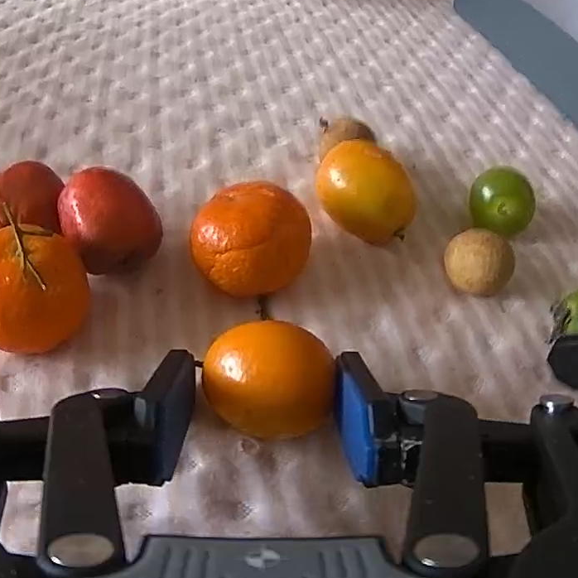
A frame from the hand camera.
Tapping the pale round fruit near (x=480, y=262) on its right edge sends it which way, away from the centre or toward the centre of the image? toward the centre
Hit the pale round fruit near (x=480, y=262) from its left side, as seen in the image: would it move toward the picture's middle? no
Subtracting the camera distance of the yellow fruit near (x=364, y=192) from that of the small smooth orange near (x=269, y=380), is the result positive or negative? negative
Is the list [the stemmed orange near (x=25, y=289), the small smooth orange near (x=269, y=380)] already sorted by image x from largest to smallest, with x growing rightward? no
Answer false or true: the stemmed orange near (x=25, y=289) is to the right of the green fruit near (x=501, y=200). false
